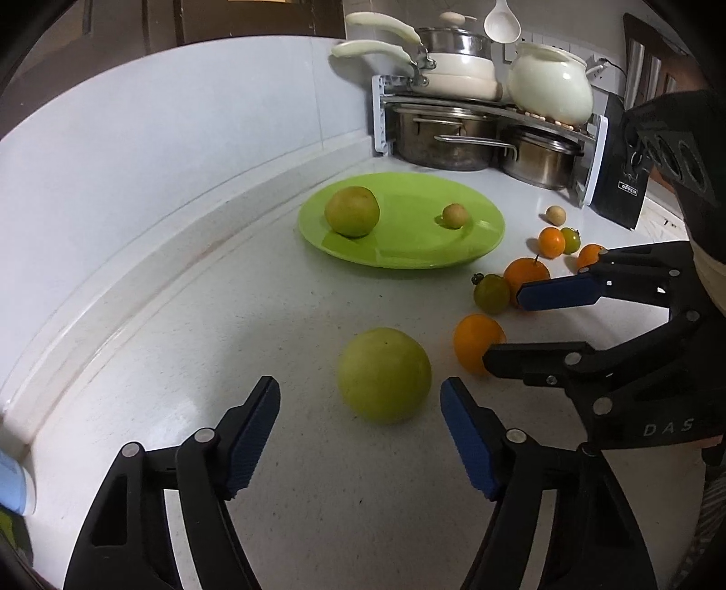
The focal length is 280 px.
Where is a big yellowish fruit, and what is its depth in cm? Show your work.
Position in the image: (351, 209)
Opposite edges: (331, 227), (375, 197)
Apparent size = √((375 − 331)² + (227 − 197)²) = 53 px
Physical size ≈ 5.0 cm
Depth = focal length × physical size / apparent size = 280 × 5.0 / 53 = 26.4 cm
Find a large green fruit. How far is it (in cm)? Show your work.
Position in the image: (384, 369)
Opposite edges: (357, 414), (409, 336)
Apparent size = √((409 − 357)² + (414 − 336)²) = 94 px
Physical size ≈ 4.6 cm
Depth = focal length × physical size / apparent size = 280 × 4.6 / 94 = 13.7 cm
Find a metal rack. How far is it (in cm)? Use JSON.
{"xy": [389, 89], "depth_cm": 40.4}
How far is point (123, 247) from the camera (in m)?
0.20
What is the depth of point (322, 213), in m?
0.29
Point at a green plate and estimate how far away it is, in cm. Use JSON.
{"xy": [409, 238], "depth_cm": 26.5}
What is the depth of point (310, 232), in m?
0.26
